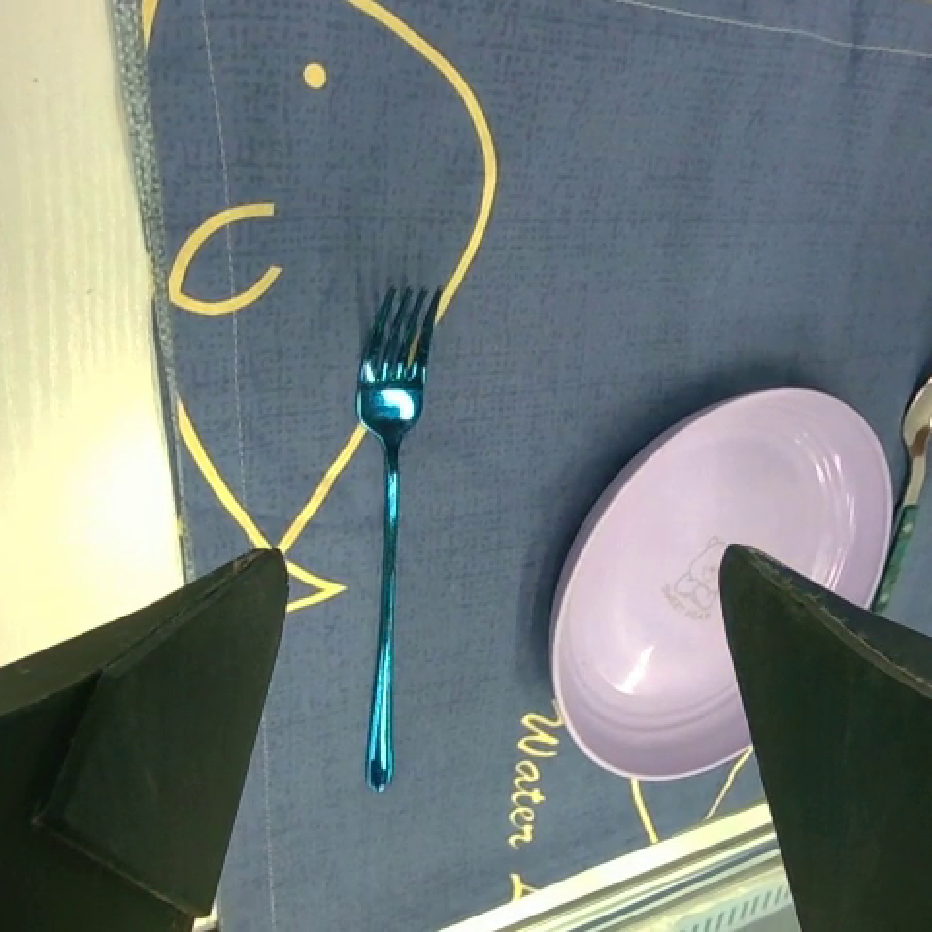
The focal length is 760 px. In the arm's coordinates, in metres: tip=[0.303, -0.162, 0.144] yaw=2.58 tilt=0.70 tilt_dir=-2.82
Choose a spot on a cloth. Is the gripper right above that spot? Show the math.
Cloth: at (680, 214)
Going straight down, the gripper lands at: (327, 413)
Error right in the picture ≈ 0.141 m
Error up in the picture ≈ 0.061 m
Picture right, in the arm's axes = (cos(yaw), sin(yaw)) = (cos(2.58), sin(2.58)) = (-0.846, 0.533)
Picture up, in the arm's axes = (-sin(yaw), cos(yaw)) = (-0.533, -0.846)
Move = error right × picture right + error up × picture up = 0.141 × (-0.846, 0.533) + 0.061 × (-0.533, -0.846) = (-0.152, 0.024) m
Goal = tip + move = (0.303, -0.162) + (-0.152, 0.024) = (0.151, -0.138) m
Distance to move = √((-0.152)² + 0.024²) = 0.154 m
Lined up (within 0.02 m)? 0.154 ≥ 0.02, so no
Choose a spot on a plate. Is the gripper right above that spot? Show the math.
Plate: at (661, 632)
Going straight down, the gripper lands at: (327, 413)
Error right in the picture ≈ 0.153 m
Error up in the picture ≈ -0.132 m
Picture right, in the arm's axes = (cos(yaw), sin(yaw)) = (cos(2.58), sin(2.58)) = (-0.846, 0.533)
Picture up, in the arm's axes = (-sin(yaw), cos(yaw)) = (-0.533, -0.846)
Move = error right × picture right + error up × picture up = 0.153 × (-0.846, 0.533) + (-0.132) × (-0.533, -0.846) = (-0.059, 0.193) m
Goal = tip + move = (0.303, -0.162) + (-0.059, 0.193) = (0.244, 0.031) m
Distance to move = √((-0.059)² + 0.193²) = 0.202 m
Lined up (within 0.02 m)? 0.202 ≥ 0.02, so no
